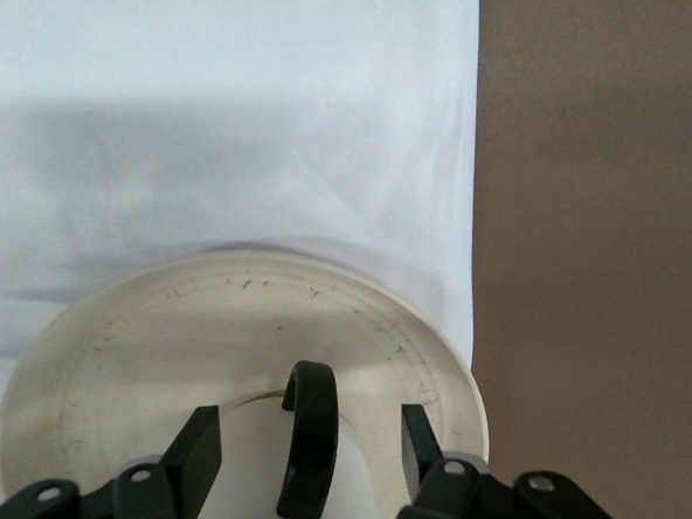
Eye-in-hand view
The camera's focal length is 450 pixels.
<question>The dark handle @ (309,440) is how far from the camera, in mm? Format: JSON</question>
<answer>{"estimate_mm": 157}</answer>
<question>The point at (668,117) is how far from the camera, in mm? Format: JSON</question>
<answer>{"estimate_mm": 213}</answer>
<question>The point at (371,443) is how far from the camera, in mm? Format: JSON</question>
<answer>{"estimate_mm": 242}</answer>
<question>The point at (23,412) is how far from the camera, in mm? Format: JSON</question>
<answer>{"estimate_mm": 211}</answer>
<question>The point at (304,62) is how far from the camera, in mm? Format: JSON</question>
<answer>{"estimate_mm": 186}</answer>
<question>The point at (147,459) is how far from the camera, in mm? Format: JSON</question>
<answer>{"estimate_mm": 121}</answer>
